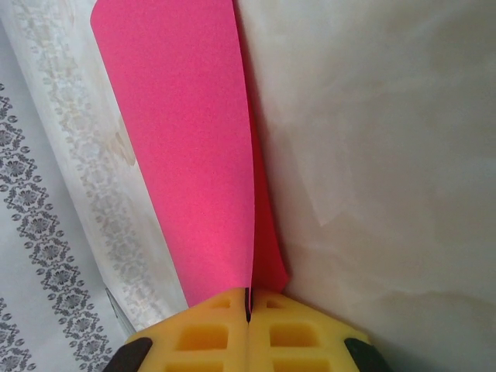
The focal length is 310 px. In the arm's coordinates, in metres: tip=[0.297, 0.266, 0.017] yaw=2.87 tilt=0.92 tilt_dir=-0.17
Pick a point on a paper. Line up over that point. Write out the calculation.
Paper: at (173, 52)
Where the gripper would land: (265, 294)
Error right in the picture ≈ -0.041 m
Error up in the picture ≈ 0.068 m
Picture right, in the arm's axes = (cos(yaw), sin(yaw)) = (cos(2.87), sin(2.87)) = (-0.963, 0.268)
Picture up, in the arm's axes = (-sin(yaw), cos(yaw)) = (-0.268, -0.963)
Move = error right * picture right + error up * picture up = -0.041 * (-0.963, 0.268) + 0.068 * (-0.268, -0.963) = (0.021, -0.076) m
Target = tip + move = (0.297, 0.266) + (0.021, -0.076) = (0.318, 0.190) m
Distance to move = sqrt(0.021^2 + (-0.076)^2) = 0.079 m
Lined up before moving (within 0.02 m)? 0.079 >= 0.02, so no
